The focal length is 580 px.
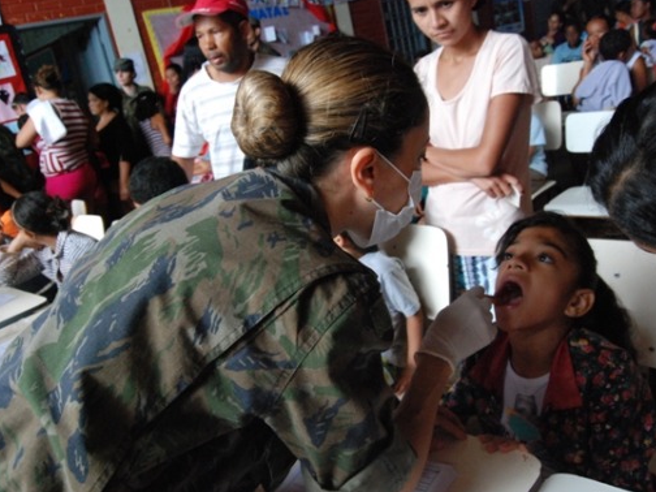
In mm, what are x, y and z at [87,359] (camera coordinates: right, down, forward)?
(-313, 148, 763)

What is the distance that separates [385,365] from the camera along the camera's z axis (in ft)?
7.39

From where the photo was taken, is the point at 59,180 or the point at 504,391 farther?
the point at 59,180

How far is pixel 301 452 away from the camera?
0.81 metres

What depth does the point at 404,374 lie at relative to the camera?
2263mm

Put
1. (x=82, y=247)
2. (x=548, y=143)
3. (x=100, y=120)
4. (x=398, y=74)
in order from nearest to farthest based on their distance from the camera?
(x=398, y=74)
(x=82, y=247)
(x=548, y=143)
(x=100, y=120)

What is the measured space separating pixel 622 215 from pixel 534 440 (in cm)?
73

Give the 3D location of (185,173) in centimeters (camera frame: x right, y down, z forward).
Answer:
(-64, -33, 264)

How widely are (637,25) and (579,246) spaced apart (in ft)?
20.6

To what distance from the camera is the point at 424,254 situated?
6.80 feet

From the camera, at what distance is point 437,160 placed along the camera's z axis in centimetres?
174

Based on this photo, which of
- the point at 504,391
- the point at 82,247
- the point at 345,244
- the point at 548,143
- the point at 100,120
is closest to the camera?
the point at 504,391

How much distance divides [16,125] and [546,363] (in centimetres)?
532

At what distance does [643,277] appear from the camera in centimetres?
168

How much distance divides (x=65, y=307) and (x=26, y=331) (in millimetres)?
147

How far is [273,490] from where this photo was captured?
1.09m

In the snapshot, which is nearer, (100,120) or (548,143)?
(548,143)

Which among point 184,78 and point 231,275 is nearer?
point 231,275

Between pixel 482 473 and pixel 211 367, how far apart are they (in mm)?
615

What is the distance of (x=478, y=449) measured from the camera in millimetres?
1159

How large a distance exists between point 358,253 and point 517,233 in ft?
2.61

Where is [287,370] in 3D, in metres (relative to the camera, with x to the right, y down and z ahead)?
(-0.05, 0.16, 0.76)

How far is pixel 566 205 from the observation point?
3095mm
